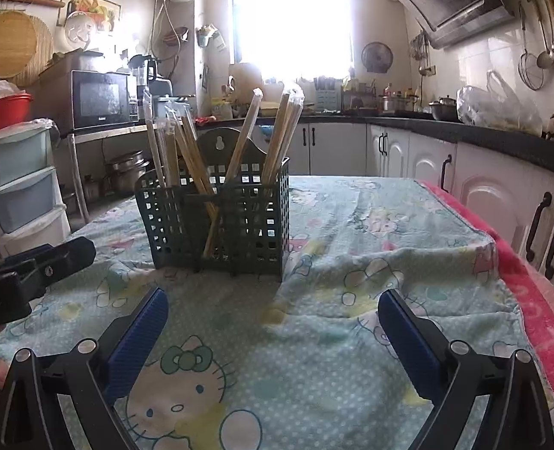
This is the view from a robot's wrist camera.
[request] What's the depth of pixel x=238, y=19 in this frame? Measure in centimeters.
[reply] 201.8 cm
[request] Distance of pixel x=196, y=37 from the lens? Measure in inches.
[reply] 70.8 in
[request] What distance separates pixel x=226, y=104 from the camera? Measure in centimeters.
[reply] 204.6 cm
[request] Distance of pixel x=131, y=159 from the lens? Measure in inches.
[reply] 46.0 in
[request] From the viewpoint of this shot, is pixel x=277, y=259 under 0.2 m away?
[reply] No
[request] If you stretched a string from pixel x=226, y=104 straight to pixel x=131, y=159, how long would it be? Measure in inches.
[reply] 45.7 in
